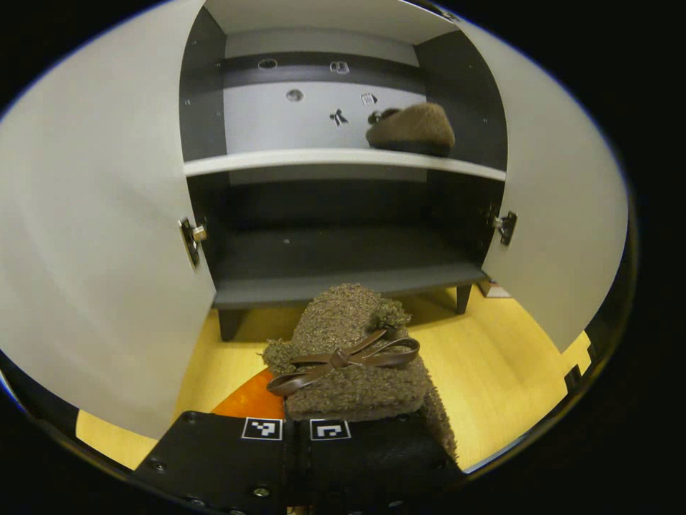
Of the matching shoe seen at (x=413, y=127) and the spot at (x=387, y=219), the lower depth value goes to the matching shoe seen at (x=413, y=127).
The distance of the matching shoe seen at (x=413, y=127) from the spot at (x=294, y=284) is about 28.7 cm.
The white shelf seen at (x=277, y=159) lies at roughly 20.8 cm from the camera.
As the crow flies, the spot at (x=204, y=108) to the white shelf seen at (x=277, y=159) is 22.4 cm.
From the viewpoint of this photo, the spot at (x=204, y=108) is 24.3 cm away.
The spot at (x=418, y=281) appears at a camera distance of 32.2 cm.
